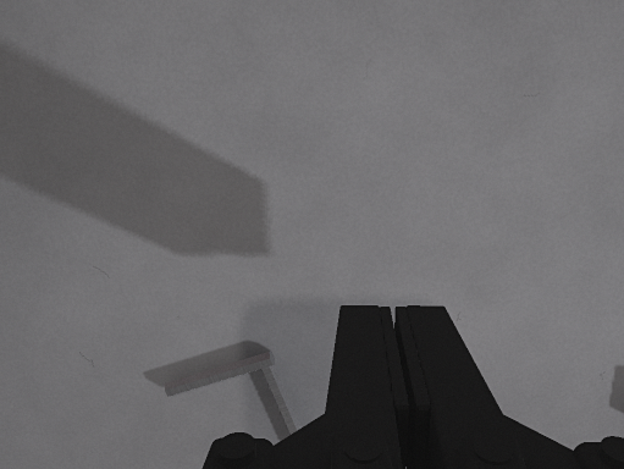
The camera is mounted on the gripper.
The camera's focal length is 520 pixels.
The distance from the camera to pixel x=580, y=169 is 11.5 cm.
Straight-line distance, pixel x=219, y=1 to pixel x=224, y=249: 5.5 cm.
Relative to the camera, pixel x=436, y=134 sits at a depth of 11.4 cm.
Of the pair pixel x=219, y=1 and pixel x=27, y=435, the one farther out is pixel x=27, y=435.
A straight line from pixel x=436, y=134 to pixel x=580, y=169 would be 3.4 cm long.
Relative to the camera, pixel x=29, y=170 sits at a depth of 12.2 cm.
Along the camera's viewing axis, pixel x=126, y=49 is 11.2 cm out.
Between pixel x=27, y=435 and pixel x=29, y=170, the distance is 7.4 cm.
